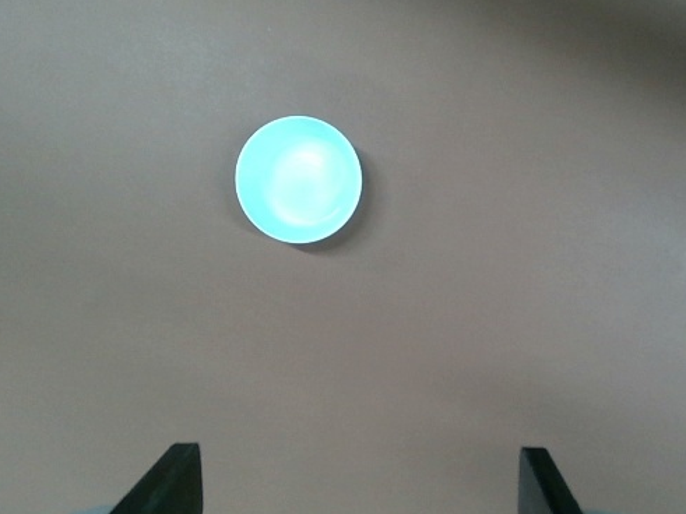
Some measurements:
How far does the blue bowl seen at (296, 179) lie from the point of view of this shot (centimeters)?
Around 54.8 centimeters.
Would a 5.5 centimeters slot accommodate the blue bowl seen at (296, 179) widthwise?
No.
